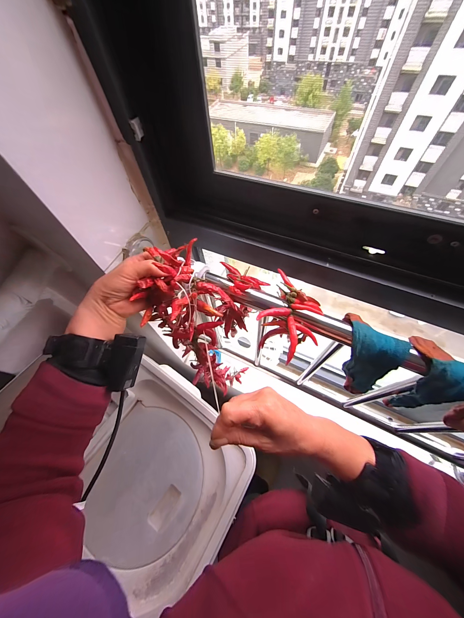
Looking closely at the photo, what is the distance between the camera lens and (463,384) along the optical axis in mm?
252

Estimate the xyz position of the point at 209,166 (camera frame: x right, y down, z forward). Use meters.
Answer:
(-0.036, -0.228, 0.345)

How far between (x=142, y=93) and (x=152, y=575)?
73.9cm

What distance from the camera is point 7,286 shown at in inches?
13.86

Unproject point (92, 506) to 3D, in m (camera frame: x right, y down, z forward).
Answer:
(-0.260, 0.366, 0.403)

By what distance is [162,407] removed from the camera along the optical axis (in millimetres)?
504

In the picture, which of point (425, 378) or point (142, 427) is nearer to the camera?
point (425, 378)

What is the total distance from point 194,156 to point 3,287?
37.1cm

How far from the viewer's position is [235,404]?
0.230 metres

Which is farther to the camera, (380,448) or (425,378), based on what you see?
(425,378)

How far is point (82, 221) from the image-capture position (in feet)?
1.137

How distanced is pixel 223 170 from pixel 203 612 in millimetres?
494

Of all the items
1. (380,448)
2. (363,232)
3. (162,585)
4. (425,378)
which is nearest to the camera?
(380,448)

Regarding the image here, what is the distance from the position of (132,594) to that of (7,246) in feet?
2.029

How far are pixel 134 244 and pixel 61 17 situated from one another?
236mm

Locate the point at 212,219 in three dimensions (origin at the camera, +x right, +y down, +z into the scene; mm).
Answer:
(-38, -167, 402)

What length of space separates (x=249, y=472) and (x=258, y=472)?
0.786 metres

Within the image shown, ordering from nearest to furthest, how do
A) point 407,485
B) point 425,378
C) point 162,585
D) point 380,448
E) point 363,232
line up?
point 407,485 < point 380,448 < point 425,378 < point 363,232 < point 162,585

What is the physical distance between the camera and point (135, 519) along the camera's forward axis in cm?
40.6

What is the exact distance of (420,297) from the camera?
0.990ft

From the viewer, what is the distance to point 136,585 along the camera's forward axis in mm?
371

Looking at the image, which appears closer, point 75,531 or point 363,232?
point 75,531

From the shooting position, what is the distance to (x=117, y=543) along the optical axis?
1.262 feet
